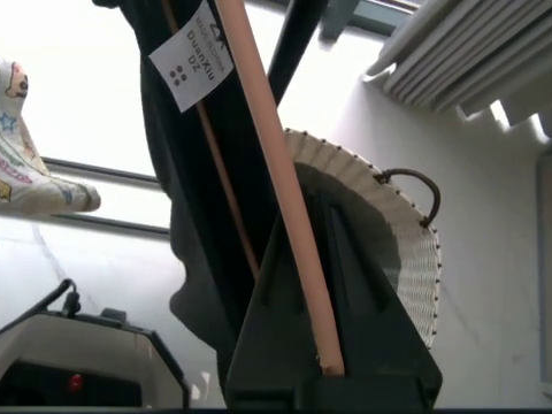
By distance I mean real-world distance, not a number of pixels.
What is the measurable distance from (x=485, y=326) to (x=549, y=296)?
0.25 metres

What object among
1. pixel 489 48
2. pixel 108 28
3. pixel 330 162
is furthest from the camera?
pixel 108 28

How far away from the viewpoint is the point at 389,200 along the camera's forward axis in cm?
80.2

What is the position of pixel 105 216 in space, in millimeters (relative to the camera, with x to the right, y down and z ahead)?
(-485, 28, 1062)

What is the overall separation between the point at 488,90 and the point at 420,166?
30.5 cm

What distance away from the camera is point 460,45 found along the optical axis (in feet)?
3.21

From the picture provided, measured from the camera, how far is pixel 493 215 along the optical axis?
128.6 cm

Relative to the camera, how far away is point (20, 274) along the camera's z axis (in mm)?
1000

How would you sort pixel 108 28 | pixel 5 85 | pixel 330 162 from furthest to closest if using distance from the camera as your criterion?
1. pixel 108 28
2. pixel 330 162
3. pixel 5 85

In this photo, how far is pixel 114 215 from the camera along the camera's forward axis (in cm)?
106.9

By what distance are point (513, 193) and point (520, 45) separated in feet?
1.90

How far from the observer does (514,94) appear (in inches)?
48.02

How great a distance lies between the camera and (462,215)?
126.5 cm

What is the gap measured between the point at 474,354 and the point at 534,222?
519 mm

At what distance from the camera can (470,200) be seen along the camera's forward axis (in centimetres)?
127.9

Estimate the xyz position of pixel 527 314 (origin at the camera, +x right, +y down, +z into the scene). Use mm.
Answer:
(855, 366, 1247)

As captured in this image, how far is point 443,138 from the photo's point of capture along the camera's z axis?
50.99 inches

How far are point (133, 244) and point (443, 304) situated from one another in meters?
0.98

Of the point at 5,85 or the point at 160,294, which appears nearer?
the point at 5,85

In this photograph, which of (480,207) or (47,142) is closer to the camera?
(47,142)

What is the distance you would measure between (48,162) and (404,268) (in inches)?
39.28

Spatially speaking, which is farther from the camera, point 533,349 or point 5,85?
point 533,349

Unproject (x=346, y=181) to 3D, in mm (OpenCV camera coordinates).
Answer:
(162, -59, 852)
